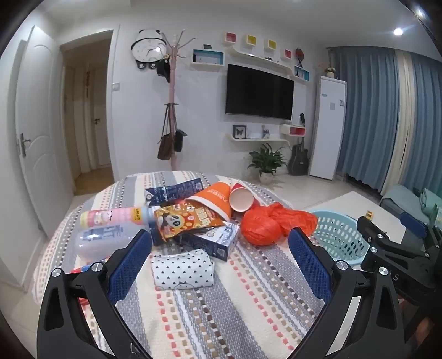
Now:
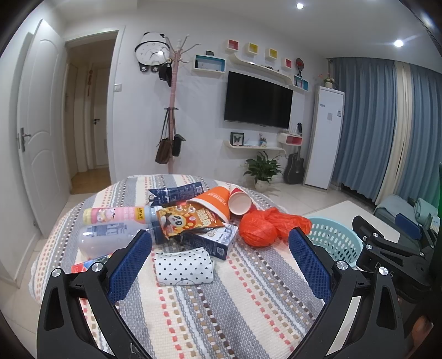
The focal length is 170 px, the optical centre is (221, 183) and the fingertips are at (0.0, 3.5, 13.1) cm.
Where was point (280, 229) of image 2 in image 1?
[284, 226]
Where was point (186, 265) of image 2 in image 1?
[184, 268]
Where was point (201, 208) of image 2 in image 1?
[200, 206]
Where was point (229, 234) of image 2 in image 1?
[230, 234]
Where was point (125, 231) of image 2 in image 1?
[122, 233]
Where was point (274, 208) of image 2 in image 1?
[277, 203]
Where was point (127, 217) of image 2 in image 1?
[123, 219]
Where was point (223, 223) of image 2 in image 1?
[224, 222]
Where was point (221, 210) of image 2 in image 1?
[221, 207]
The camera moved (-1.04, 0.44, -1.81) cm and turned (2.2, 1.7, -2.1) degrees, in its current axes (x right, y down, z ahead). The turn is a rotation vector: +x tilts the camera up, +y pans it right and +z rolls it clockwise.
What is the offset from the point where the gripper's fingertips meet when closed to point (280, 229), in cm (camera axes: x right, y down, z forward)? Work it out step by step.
In image 1: (284, 226)
Lens distortion: small
Corrected for the turn = (284, 226) rotated by (-2.2, -1.7, 2.1) degrees = (277, 235)
Parallax in y = 235 - 229 = 6 px, too small to triangulate
Depth by eye ≈ 29.8 cm
Right of the camera ≈ 11.1 cm
Down from the camera ≈ 8.5 cm
Offset = (right, down, depth) - fingertips = (11.1, 8.5, 29.8) - (0.0, 3.5, 13.1) = (11.1, 5.0, 16.7) cm
Is that point where the fingertips would close? no
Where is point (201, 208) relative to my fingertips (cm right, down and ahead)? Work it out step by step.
In image 1: (200, 206)
Lens distortion: small
Corrected for the turn = (200, 206) rotated by (-2.2, -1.7, 2.1) degrees = (194, 212)
Parallax in x = 194 - 201 = -7 px, too small to triangulate
Depth by eye ≈ 31.9 cm
Right of the camera = (x - centre x) · depth / focal length = (201 - 221) · 31.9 / 170 = -3.8 cm
Down from the camera = (y - centre y) · depth / focal length = (208 - 183) · 31.9 / 170 = 4.7 cm
Offset = (right, down, depth) - fingertips = (-3.8, 4.7, 31.9) - (0.0, 3.5, 13.1) = (-3.8, 1.2, 18.8) cm
Is that point where the fingertips would close? no
